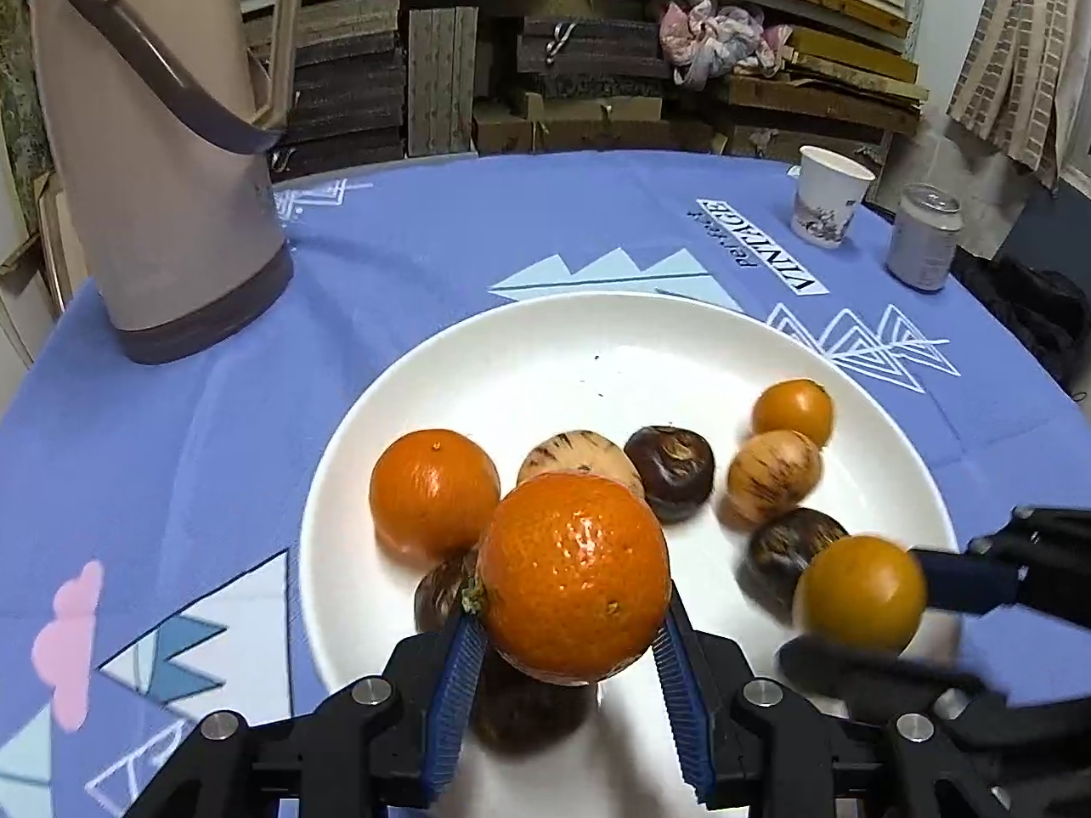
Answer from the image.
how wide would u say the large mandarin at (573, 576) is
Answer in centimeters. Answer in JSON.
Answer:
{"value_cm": 3.9}
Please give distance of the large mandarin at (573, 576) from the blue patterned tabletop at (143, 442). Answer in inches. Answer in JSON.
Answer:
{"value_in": 11.3}
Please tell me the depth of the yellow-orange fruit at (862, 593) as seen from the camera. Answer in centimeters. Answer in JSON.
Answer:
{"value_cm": 11.3}
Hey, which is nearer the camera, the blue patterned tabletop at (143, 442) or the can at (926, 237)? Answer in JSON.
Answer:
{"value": "blue patterned tabletop"}
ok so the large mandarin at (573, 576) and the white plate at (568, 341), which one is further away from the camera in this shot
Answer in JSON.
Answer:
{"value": "white plate"}
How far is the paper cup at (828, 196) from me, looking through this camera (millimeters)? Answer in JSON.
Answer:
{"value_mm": 383}
